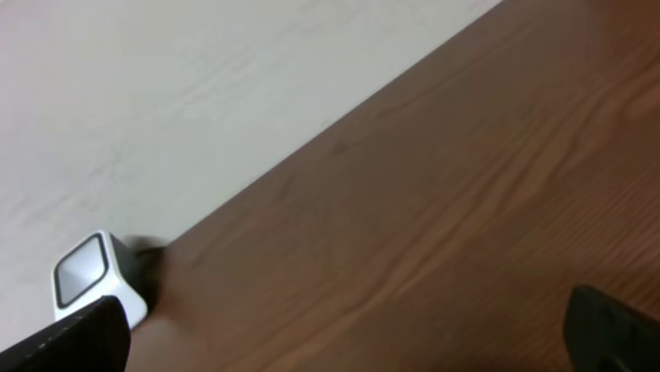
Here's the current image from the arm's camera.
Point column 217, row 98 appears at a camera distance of 57.6 centimetres.
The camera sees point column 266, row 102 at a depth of 59.3 centimetres.
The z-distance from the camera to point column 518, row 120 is 39.0 centimetres.
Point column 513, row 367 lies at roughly 23.7 centimetres from the camera.
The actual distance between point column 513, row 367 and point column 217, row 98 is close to 47.1 centimetres.
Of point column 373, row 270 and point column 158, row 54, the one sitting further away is point column 158, row 54.
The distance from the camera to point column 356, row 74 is 60.7 centimetres.
